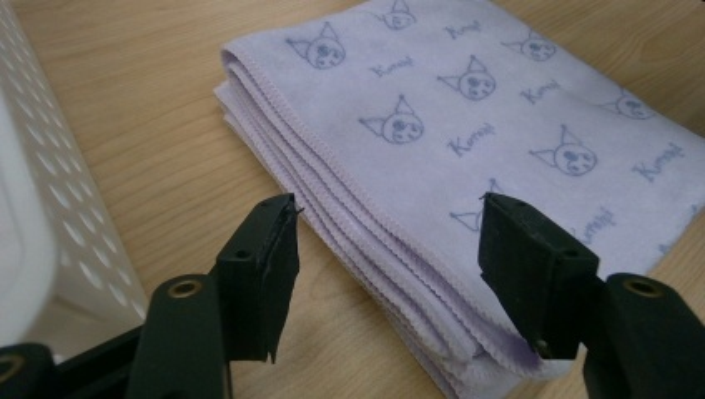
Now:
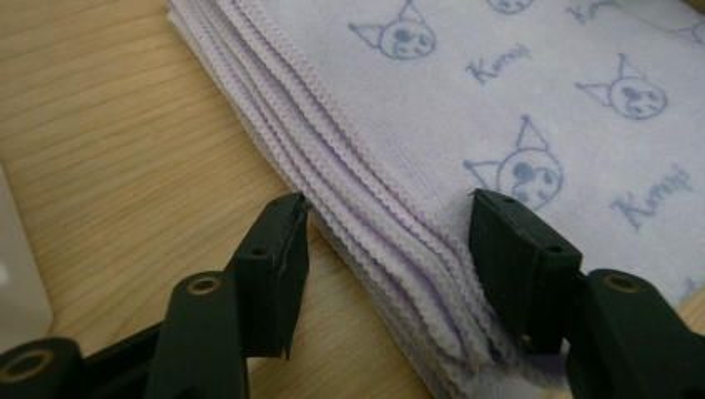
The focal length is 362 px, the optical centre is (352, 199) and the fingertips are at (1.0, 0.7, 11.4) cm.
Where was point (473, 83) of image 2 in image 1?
[453, 156]
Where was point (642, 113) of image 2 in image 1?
[578, 171]
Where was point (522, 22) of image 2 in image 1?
[487, 106]
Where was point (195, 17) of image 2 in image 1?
[247, 118]
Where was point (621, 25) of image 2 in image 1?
[561, 103]
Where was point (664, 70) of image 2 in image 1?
[594, 136]
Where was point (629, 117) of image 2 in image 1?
[569, 174]
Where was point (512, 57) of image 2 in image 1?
[481, 134]
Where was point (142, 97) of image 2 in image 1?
[207, 179]
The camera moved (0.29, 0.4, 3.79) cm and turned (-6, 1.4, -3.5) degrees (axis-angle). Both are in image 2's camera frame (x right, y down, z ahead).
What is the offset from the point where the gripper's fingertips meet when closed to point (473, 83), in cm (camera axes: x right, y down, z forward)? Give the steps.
Match in image 1: (453, 156)
Lens distortion: small
With the camera's turn undone = (453, 156) rotated by (6, -1.4, 3.5) degrees = (449, 123)
Disparity in y = 123 − 83 = 40 px
Pixels from centre = 123 − 199 = -76 px
Depth = (focal length × move down − pixels from centre × move ahead) ÷ disparity = (362 × 0.4 − (-76) × 3.79) ÷ 40 = (144.8 − (-288.04)) ÷ 40 = 432.84 ÷ 40 = 10.8 cm
Right of the camera = (x − centre x) × depth ÷ focal length = (473 − 352) × 10.8 ÷ 362 = 3.6 cm
Down from the camera = (y − centre y) × depth ÷ focal length = (83 − 199) × 10.8 ÷ 362 = -3.5 cm
Offset = (right, down, depth) − fingertips = (3.6, -3.5, 10.8) − (1.0, 0.7, 11.4) = (2.6, -4.2, -0.6) cm
Between the fingers? no
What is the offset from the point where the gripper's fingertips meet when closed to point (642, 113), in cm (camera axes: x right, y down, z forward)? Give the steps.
Match in image 1: (578, 171)
Lens distortion: small
With the camera's turn undone = (578, 171) rotated by (6, -1.4, 3.5) degrees = (571, 147)
Disparity in x = 571 − 642 = -71 px
Pixels from centre = 571 − 352 = 219 px
Depth = (focal length × move right − pixels from centre × move ahead) ÷ disparity = (362 × 0.29 − 219 × 3.79) ÷ (-71) = (104.98 − 830.01) ÷ (-71) = -725.03 ÷ (-71) = 10.2 cm
Right of the camera = (x − centre x) × depth ÷ focal length = (642 − 352) × 10.2 ÷ 362 = 8.2 cm
Down from the camera = (y − centre y) × depth ÷ focal length = (113 − 199) × 10.2 ÷ 362 = -2.4 cm
Offset = (right, down, depth) − fingertips = (8.2, -2.4, 10.2) − (1.0, 0.7, 11.4) = (7.2, -3.1, -1.2) cm
Between the fingers? no
